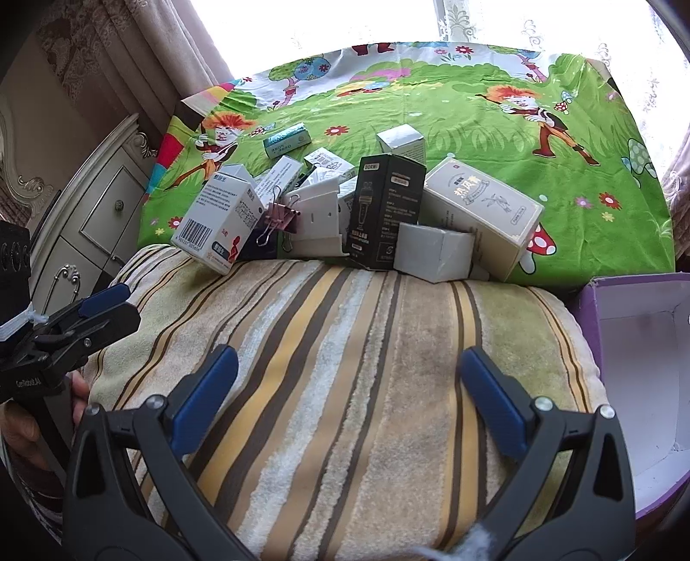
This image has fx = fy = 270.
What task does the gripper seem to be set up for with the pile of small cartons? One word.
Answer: Sorting
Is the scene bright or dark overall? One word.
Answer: Bright
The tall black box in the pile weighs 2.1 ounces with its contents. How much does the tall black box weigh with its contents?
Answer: 2.1 ounces
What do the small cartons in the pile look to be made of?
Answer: Thin cardboard
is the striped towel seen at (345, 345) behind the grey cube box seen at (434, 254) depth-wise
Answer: no
